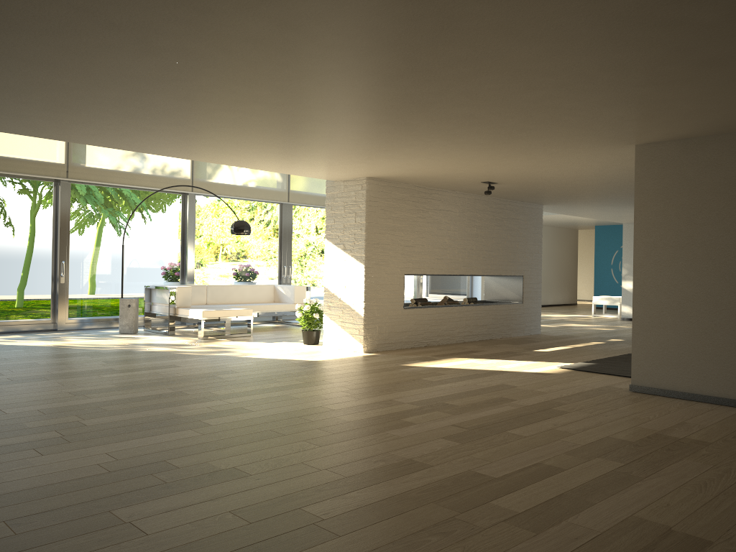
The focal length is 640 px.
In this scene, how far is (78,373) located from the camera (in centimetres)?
542

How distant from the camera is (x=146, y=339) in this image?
7986 millimetres

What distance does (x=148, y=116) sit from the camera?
14.4ft

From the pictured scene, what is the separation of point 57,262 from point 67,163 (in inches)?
53.7

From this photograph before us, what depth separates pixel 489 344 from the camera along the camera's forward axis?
8117 millimetres

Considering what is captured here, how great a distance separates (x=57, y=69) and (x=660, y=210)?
13.8 feet

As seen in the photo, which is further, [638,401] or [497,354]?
[497,354]

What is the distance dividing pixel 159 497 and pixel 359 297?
15.3ft

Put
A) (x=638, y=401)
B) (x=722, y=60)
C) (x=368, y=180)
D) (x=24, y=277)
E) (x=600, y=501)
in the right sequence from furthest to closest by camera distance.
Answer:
(x=24, y=277)
(x=368, y=180)
(x=638, y=401)
(x=722, y=60)
(x=600, y=501)

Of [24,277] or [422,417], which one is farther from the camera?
[24,277]

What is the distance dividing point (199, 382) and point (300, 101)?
2.44 m

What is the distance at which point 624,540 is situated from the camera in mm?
2220

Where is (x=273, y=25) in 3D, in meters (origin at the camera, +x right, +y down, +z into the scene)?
(-0.40, -1.03, 2.70)

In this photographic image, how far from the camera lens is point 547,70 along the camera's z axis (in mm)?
3238

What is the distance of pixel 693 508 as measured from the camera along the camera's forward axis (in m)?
2.53

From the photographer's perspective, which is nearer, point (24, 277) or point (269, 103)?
point (269, 103)

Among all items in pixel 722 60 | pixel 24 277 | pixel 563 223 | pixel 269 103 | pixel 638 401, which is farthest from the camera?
pixel 563 223

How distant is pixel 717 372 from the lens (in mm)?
4593

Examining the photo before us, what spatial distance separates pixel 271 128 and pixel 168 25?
6.47ft

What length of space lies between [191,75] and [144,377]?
2.82 meters

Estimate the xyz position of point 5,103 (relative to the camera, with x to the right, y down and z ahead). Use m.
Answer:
(-2.34, -1.06, 4.11)

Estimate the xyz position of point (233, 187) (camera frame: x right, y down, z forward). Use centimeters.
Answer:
(-222, -132, 1052)

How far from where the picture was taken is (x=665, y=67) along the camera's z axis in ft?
10.3
